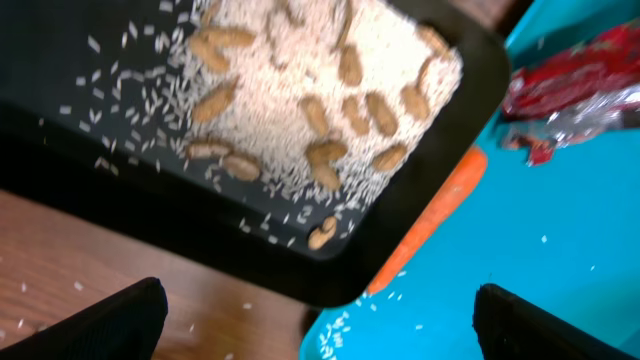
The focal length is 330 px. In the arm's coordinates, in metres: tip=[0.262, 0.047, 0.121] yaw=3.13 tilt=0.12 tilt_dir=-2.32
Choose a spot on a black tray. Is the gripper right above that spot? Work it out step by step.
Black tray: pixel (251, 262)
Where the gripper would land: (304, 164)
Offset right in the image ≈ -0.036 m
Offset up in the image ≈ -0.066 m
Image right, in the arm's axes = (cos(yaw), sin(yaw)) = (cos(3.13), sin(3.13)) = (-1.000, 0.012)
Image up, in the arm's axes = (-sin(yaw), cos(yaw)) = (-0.012, -1.000)
Move = offset right * image right + offset up * image up = -0.036 * (-1.000, 0.012) + (-0.066) * (-0.012, -1.000) = (0.037, 0.066) m
Target = tip + move = (0.262, 0.047) + (0.037, 0.066) = (0.299, 0.113) m
Distance to move = sqrt(0.037^2 + 0.066^2) = 0.076 m
Lined up (within 0.02 m)? 0.076 >= 0.02, so no
